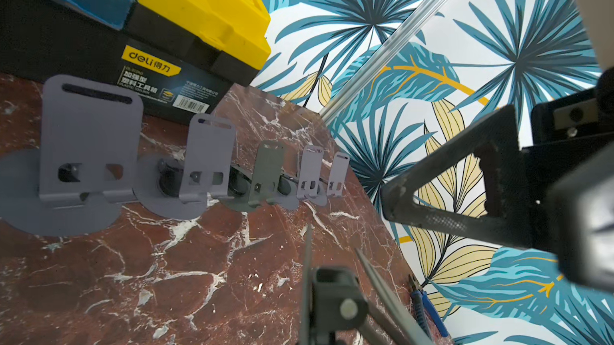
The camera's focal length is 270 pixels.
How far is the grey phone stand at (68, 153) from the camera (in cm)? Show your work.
Actual size ≈ 12.2 cm
Endpoints: (51, 236), (85, 79)
Size in pixels = √((85 - 51)² + (236 - 79)²) = 161 px
Depth = focal length × actual size / size in pixels = 270 × 12.2 / 161 = 20.5 cm
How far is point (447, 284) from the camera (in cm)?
71.9
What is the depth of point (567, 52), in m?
0.573
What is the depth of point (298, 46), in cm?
62.3
